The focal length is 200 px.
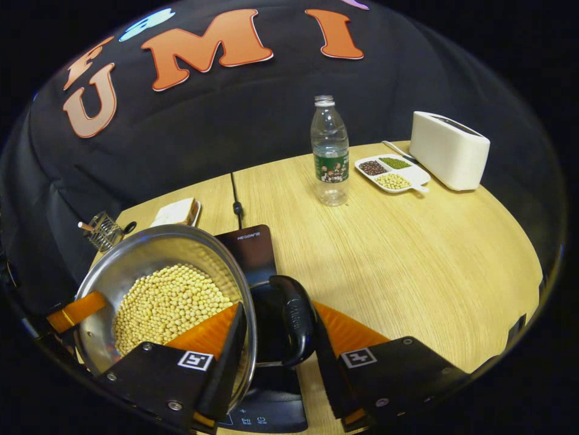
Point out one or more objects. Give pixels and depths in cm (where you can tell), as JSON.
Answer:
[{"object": "pot", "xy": [151, 254], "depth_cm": 19.2}, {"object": "white toaster", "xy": [448, 151]}, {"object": "water bottle", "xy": [330, 154]}, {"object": "cooktop", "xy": [253, 248], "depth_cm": 23.3}]

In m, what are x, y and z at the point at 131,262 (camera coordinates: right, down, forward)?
(-0.207, 0.067, 0.183)

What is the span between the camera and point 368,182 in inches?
15.42

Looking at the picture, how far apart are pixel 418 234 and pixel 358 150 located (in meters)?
0.368

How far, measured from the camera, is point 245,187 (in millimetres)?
452

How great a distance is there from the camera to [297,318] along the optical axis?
104 mm

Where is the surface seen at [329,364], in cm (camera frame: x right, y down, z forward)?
(2.1, 7.8, 6.4)

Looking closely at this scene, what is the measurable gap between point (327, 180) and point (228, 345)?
29.4 centimetres

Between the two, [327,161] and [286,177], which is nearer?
[327,161]

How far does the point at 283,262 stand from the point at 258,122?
1.445ft

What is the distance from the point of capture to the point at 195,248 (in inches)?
7.02

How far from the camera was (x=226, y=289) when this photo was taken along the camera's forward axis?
16.5 centimetres

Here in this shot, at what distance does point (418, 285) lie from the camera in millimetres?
203

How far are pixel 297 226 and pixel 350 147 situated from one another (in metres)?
0.389

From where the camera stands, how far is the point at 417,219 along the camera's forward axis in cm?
29.0

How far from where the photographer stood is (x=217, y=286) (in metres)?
0.176

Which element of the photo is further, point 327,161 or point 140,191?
point 140,191

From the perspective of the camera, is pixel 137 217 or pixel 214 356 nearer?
pixel 214 356
